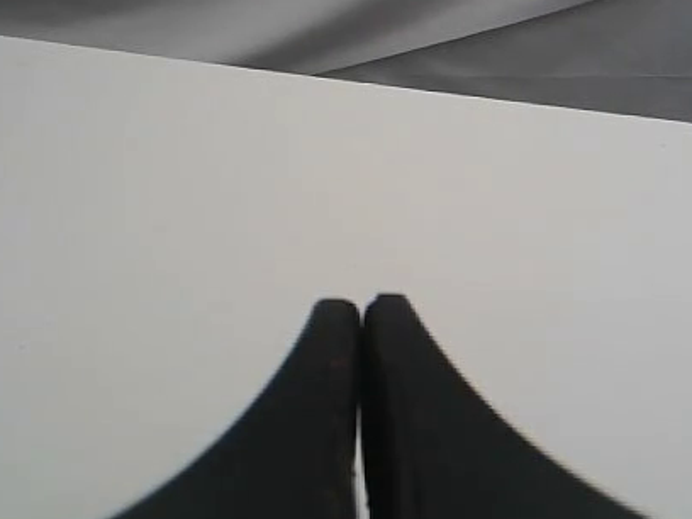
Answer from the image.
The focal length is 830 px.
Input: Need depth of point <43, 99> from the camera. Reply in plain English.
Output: Somewhere near 655 millimetres.
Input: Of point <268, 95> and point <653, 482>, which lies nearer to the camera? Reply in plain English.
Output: Closer: point <653, 482>
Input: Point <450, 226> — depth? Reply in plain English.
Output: 524 millimetres from the camera.
